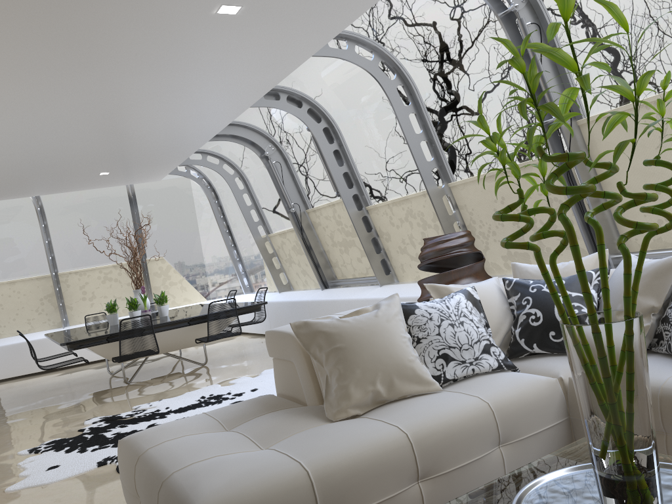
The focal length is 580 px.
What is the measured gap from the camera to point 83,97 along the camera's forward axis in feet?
16.3

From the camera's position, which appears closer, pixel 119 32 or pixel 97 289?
pixel 119 32

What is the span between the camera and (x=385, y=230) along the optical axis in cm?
711

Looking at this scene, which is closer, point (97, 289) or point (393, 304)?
point (393, 304)

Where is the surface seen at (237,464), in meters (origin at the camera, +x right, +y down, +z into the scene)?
(-0.38, 0.81, 2.23)

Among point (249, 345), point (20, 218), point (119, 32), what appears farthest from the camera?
point (20, 218)

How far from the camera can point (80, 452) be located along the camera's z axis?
15.1 feet

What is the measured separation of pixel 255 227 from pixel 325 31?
5.70m

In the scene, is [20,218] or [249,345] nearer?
[249,345]

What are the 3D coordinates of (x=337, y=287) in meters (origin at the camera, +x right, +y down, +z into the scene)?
(0.02, 0.52, 8.47)

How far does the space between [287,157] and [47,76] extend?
14.0 ft

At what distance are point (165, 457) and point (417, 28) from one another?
4.20 meters

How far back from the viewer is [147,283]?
10835 mm

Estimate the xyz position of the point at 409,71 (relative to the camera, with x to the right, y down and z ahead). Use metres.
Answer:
(0.72, -1.77, 5.70)

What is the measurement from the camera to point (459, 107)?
5.44 metres

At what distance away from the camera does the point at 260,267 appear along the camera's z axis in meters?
11.0

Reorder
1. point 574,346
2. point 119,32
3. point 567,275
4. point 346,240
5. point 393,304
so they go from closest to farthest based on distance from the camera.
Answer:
1. point 574,346
2. point 393,304
3. point 567,275
4. point 119,32
5. point 346,240

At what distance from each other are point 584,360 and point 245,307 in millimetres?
6203

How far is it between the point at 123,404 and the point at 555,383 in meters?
4.95

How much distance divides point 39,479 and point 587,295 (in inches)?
159

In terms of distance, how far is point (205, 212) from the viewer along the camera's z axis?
36.6 ft

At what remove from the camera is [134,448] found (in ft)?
9.21

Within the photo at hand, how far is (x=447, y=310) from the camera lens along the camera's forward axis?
10.1 ft
